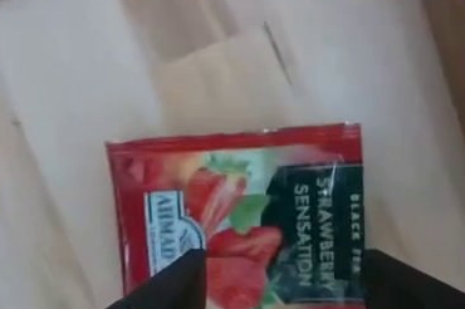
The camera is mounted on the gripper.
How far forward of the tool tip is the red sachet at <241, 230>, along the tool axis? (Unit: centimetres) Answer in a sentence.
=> The approach-axis offset between the TCP and the red sachet at <241, 230> is 1.0 cm.
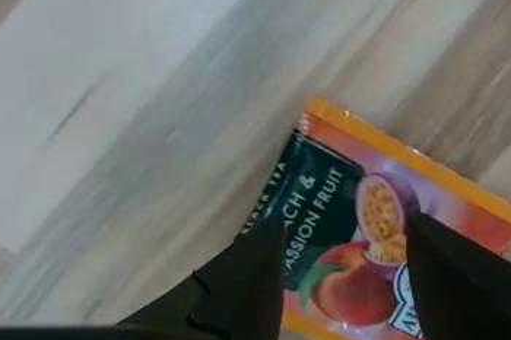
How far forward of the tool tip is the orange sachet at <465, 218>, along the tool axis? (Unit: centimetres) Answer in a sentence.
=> The approach-axis offset between the TCP and the orange sachet at <465, 218> is 3.2 cm.
